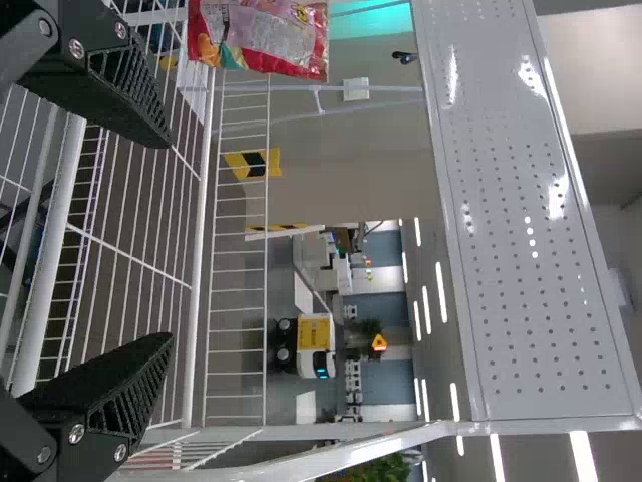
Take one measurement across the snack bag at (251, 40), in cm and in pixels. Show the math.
Physical span ≈ 21.3 cm
Opposite edges: (188, 40), (327, 40)
Span in pixels = 327 - 188 = 139 px
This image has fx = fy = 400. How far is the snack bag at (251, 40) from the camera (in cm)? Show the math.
Depth = focal length * physical span / span in pixels = 400 * 21.3 / 139 = 61.3 cm
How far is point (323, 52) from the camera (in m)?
0.62
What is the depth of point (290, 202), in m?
2.17
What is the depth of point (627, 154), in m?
1.78
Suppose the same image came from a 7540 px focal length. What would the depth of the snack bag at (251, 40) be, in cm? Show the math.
Depth = focal length * physical span / span in pixels = 7540 * 21.3 / 139 = 1155.4 cm
